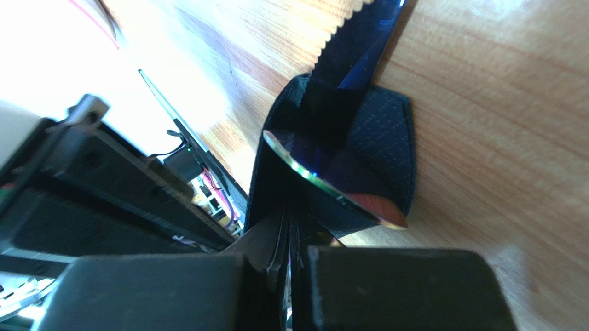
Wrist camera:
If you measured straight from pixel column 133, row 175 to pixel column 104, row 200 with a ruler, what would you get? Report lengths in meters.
0.016 m
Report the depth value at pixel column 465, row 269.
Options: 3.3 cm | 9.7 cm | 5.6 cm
3.3 cm
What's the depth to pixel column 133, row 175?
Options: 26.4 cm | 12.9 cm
12.9 cm
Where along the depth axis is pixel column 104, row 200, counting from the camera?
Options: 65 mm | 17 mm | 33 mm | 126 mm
126 mm
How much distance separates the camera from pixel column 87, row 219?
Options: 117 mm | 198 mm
117 mm
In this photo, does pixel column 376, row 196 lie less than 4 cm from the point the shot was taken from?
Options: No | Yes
No
